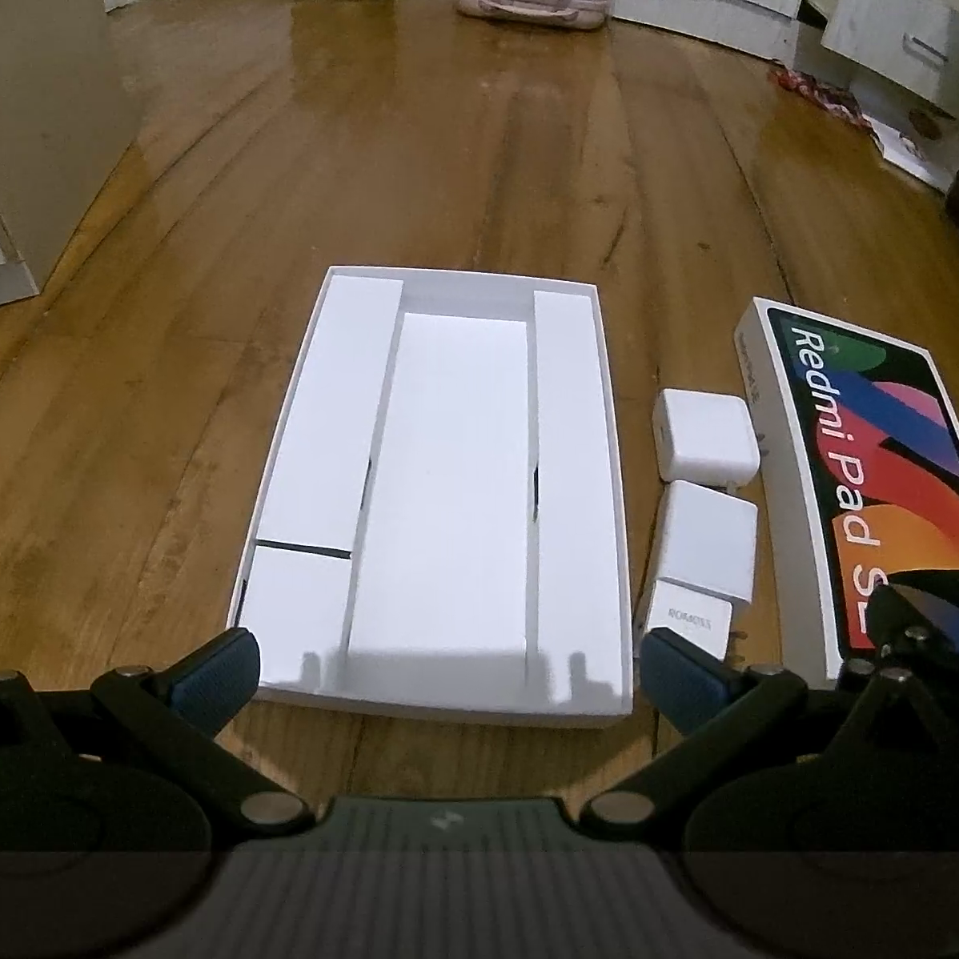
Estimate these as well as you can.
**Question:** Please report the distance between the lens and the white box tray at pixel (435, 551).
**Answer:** 29.7 centimeters.

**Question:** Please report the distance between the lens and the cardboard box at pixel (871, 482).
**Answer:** 28.3 centimeters.

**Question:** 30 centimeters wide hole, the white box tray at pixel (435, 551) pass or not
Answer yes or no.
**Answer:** yes

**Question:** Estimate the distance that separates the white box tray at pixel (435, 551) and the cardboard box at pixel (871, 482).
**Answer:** roughly 25.5 centimeters

